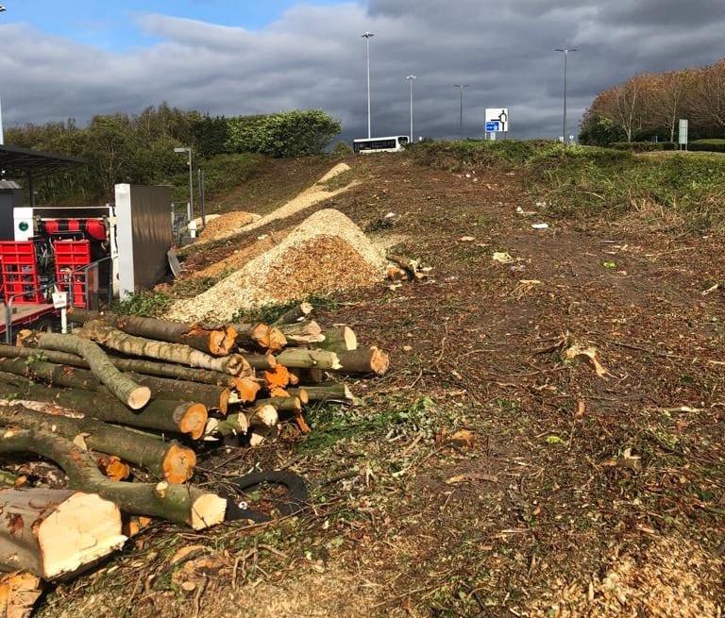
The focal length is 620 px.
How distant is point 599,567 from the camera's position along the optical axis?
3.08 m

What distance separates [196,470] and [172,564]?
1.15m

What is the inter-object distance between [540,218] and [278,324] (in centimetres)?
910

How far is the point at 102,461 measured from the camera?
4.12m

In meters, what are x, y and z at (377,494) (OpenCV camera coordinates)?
(0.09, 1.15, 3.85)

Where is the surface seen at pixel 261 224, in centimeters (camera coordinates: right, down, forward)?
(-340, -285, 2081)

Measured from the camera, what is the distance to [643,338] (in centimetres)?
651

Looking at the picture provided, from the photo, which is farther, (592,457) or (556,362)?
(556,362)

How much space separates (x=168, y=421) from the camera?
14.1 ft

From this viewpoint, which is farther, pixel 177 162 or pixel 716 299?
pixel 177 162

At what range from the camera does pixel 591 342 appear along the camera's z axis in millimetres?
6277

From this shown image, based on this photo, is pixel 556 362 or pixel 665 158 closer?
pixel 556 362

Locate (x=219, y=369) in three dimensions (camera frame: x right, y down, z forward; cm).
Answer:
(-111, 47, 482)

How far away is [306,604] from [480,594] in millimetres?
834

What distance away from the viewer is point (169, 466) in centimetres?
396

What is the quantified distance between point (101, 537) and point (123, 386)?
1470mm

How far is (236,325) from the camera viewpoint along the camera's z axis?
5.38m

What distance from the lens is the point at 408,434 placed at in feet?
15.1

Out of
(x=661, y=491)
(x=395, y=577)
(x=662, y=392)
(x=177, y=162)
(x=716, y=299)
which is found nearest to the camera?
(x=395, y=577)

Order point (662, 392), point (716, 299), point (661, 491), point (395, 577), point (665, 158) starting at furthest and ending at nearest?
point (665, 158), point (716, 299), point (662, 392), point (661, 491), point (395, 577)

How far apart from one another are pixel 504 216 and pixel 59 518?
12.8 m

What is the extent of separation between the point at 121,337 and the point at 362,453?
2.46 metres

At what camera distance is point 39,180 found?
119ft
